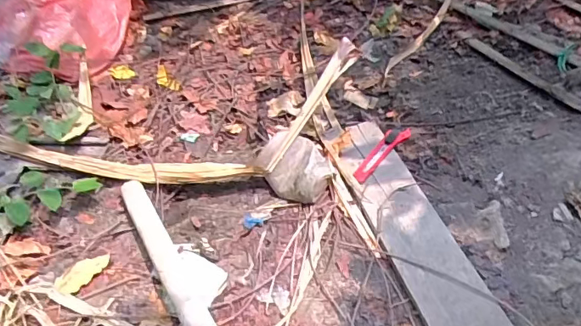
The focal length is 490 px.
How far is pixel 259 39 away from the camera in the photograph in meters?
1.14

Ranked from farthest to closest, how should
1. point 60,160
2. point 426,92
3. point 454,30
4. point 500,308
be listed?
point 454,30, point 426,92, point 60,160, point 500,308

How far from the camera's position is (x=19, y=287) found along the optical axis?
0.67m

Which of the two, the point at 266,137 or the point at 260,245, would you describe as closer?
the point at 260,245

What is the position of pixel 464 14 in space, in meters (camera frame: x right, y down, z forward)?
(0.415, -0.354, 1.180)

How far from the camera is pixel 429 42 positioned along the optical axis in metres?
1.11

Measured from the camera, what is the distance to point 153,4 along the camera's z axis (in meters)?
1.20

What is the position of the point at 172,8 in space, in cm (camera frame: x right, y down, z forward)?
(-29.2, -38.2, 121.6)

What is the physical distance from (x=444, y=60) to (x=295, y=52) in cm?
32.3

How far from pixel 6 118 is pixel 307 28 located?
650 millimetres

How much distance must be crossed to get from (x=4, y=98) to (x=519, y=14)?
116.0cm

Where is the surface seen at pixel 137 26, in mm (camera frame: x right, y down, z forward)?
(-356, -317, 1148)

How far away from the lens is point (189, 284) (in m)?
0.68

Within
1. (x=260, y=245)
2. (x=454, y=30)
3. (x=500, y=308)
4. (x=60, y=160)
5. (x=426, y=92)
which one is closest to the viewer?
(x=500, y=308)

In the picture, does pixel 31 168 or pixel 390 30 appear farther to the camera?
pixel 390 30

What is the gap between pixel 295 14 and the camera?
118.8 cm

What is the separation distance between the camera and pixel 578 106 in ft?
2.97

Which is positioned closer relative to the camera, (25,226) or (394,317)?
(394,317)

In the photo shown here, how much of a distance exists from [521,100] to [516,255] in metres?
0.38

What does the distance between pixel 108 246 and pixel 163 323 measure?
0.17 metres

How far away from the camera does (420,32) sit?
1.14 m

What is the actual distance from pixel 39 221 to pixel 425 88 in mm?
741

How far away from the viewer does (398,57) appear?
3.545 ft
